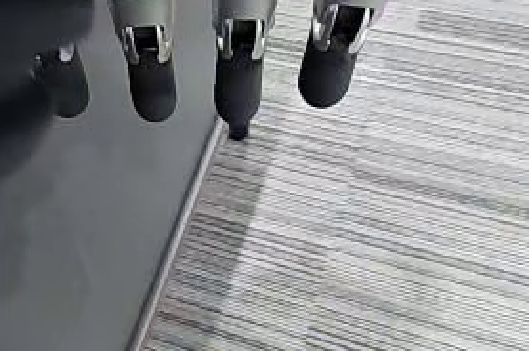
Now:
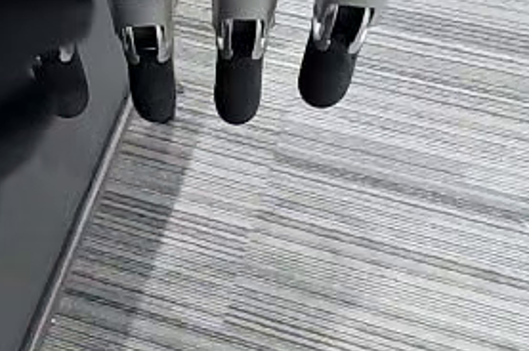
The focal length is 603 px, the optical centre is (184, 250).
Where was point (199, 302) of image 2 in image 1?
[279, 322]
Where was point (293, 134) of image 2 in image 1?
[372, 149]
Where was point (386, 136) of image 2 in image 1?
[473, 150]
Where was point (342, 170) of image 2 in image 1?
[426, 186]
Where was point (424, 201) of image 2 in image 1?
[518, 218]
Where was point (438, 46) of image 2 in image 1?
[526, 57]
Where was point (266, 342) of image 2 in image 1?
out of view
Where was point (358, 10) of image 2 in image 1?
on the gripper
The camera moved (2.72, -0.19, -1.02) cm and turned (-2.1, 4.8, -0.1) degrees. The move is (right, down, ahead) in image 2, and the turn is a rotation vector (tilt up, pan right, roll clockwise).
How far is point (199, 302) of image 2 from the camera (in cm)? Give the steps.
In image 1: (279, 322)
Lens distortion: small
Without the rotation = (279, 322) rotated by (2.1, -4.8, 0.1) degrees = (227, 299)
Shift in x = 227 - 199 = 28 px
Pixels from centre = 227 - 184 = 43 px
Depth = (focal length * move right - pixels from centre * move ahead) / shift = (603 * 2.72 - 43 * (-1.02)) / 28 = (1640.16 - (-43.86)) / 28 = 1684.02 / 28 = 60.1 cm
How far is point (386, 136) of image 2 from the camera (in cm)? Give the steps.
In image 1: (473, 150)
Lens distortion: small
Without the rotation = (473, 150) rotated by (2.1, -4.8, 0.1) degrees = (415, 132)
Shift in x = 415 - 386 = 29 px
Pixels from centre = 415 - 184 = 231 px
Depth = (focal length * move right - pixels from centre * move ahead) / shift = (603 * 2.72 - 231 * (-1.02)) / 29 = (1640.16 - (-235.62)) / 29 = 1875.78 / 29 = 64.7 cm
